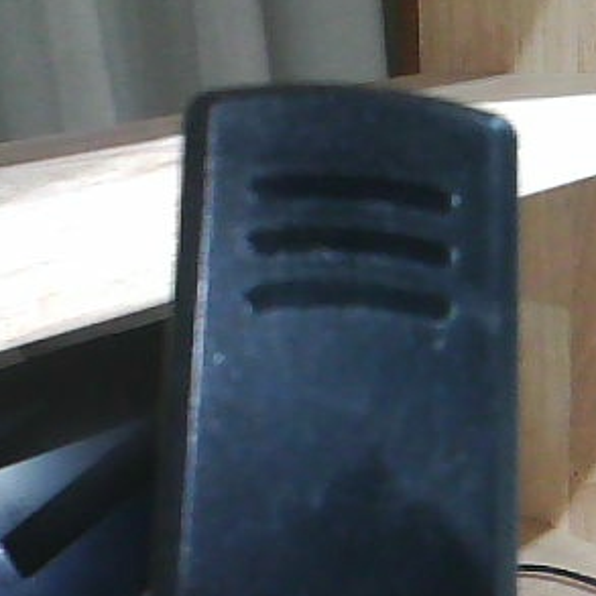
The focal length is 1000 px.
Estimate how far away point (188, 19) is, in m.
0.691
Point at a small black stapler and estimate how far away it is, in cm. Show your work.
Position in the image: (332, 428)
Opposite edges: (163, 508), (514, 516)
Size in pixels = √((514 − 163)² + (516 − 508)²) = 351 px
True size ≈ 3.1 cm
Distance = focal length × true size / size in pixels = 1000 × 3.1 / 351 = 8.8 cm
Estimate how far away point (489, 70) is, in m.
0.699
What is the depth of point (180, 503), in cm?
8.6
